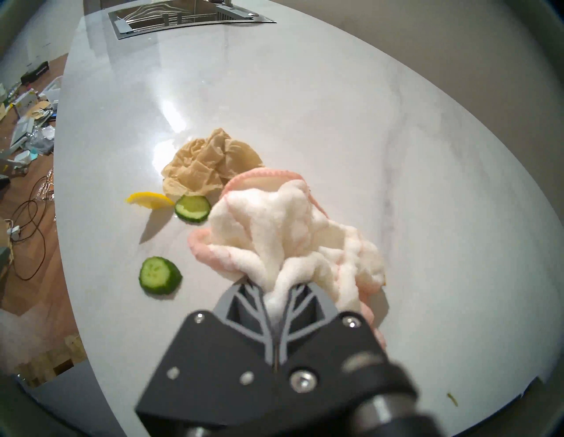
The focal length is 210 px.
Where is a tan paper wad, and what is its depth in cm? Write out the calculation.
Position in the image: (210, 167)
Opposite edges: (163, 190), (245, 143)
Span in the image = √((245 − 163)² + (190 − 143)²) = 95 px
Real span ≈ 8.2 cm
Depth = focal length × real span ÷ span in the image = 210 × 8.2 ÷ 95 = 18.1 cm
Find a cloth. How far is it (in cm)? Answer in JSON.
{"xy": [274, 237], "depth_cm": 9.7}
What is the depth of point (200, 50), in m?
0.365
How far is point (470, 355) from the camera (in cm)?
14.8
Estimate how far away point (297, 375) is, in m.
0.052
